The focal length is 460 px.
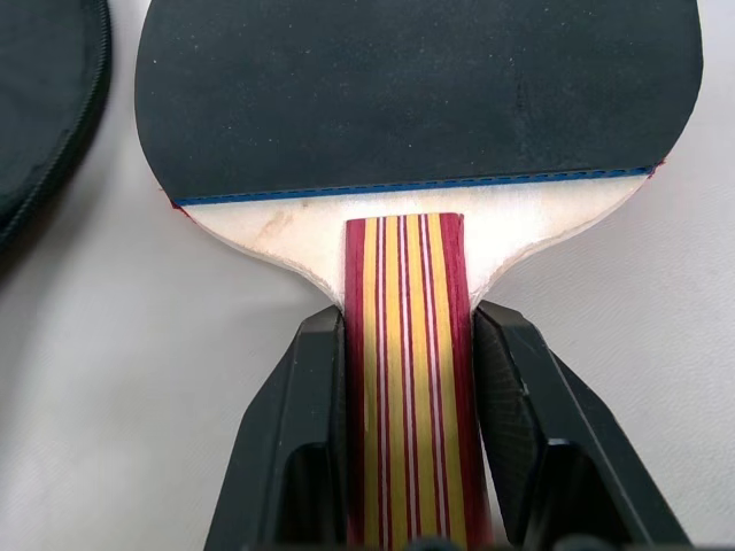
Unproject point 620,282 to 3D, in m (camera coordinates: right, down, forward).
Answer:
(0.066, 0.002, 0.114)

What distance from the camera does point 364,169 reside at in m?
0.105

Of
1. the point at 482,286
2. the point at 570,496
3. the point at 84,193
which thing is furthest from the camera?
the point at 84,193

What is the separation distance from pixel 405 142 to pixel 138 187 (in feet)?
0.248

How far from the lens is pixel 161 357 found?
0.358 feet

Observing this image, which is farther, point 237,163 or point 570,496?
point 237,163

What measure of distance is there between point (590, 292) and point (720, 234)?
41mm

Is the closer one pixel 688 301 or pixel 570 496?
pixel 570 496

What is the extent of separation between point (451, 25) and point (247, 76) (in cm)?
5.3

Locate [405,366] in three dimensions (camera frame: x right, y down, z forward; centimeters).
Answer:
(0.8, 1.6, 8.0)

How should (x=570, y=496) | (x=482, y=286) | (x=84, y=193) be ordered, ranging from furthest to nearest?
(x=84, y=193) > (x=482, y=286) > (x=570, y=496)

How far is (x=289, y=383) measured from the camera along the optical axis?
0.221ft

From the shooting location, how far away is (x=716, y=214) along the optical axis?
4.78 inches

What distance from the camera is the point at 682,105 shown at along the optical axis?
0.104 meters

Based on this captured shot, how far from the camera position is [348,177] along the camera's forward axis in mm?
105

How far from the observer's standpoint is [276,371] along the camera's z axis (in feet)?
0.229

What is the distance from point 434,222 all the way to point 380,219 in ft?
0.037

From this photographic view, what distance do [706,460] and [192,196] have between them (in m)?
0.129

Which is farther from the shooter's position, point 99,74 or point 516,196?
point 99,74

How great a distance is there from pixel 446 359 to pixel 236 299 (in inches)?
2.32

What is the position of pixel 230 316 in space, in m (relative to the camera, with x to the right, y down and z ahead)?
(-0.033, 0.010, 0.113)

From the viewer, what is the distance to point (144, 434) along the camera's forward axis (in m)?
0.103

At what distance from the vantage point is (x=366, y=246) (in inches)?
3.67
